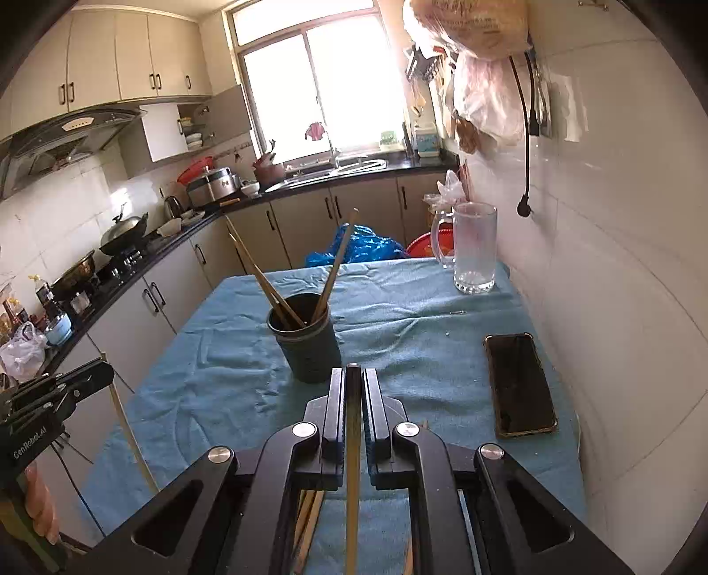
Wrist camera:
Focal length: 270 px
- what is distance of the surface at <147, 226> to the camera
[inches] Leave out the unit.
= 56.9
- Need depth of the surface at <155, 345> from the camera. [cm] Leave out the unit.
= 101.5
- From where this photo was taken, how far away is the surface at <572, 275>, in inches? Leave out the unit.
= 15.2
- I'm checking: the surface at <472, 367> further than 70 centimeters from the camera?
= No.
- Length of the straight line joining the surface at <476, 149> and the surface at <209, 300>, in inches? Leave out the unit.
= 41.0
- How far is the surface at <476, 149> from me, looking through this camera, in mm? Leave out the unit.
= 825
